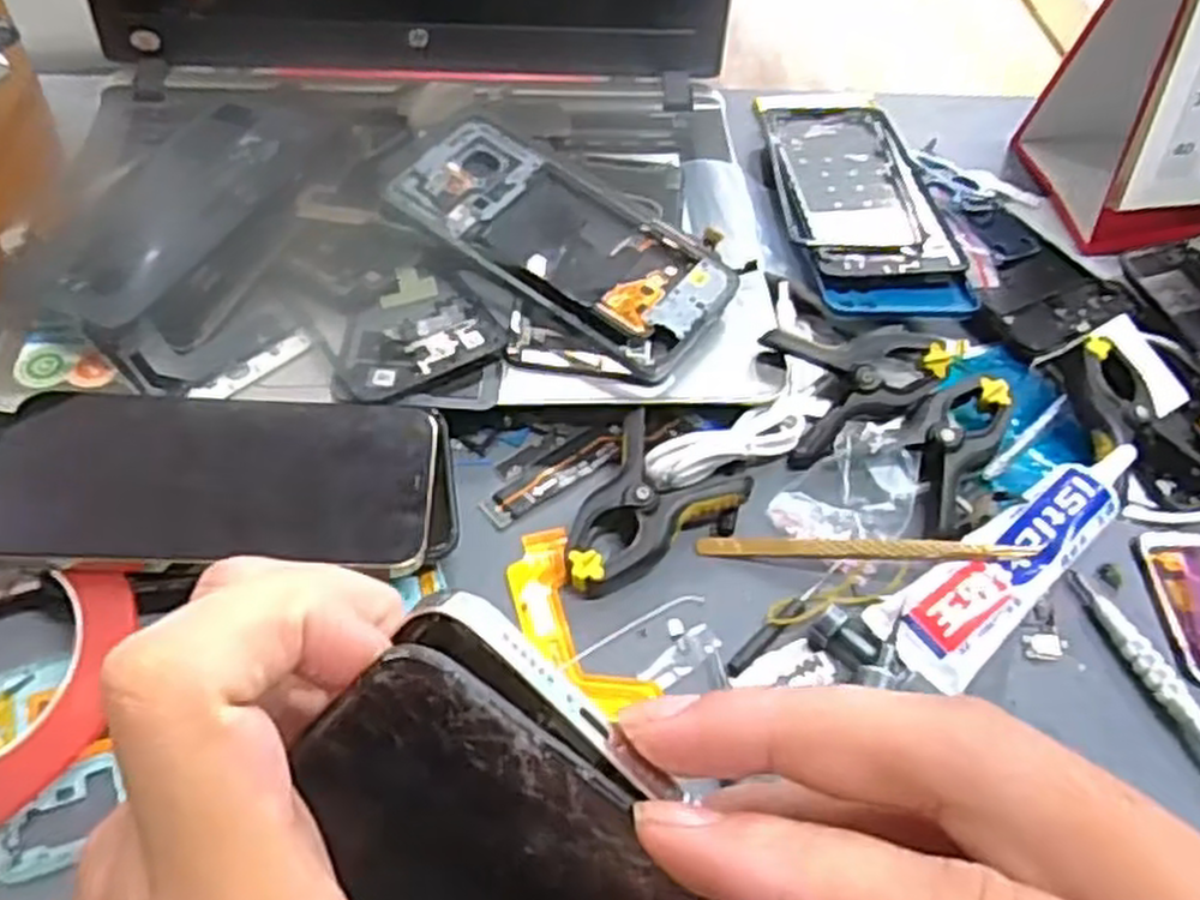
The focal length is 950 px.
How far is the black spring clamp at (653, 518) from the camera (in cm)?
38.6
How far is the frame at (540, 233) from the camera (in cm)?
44.5
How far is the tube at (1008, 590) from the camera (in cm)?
38.1
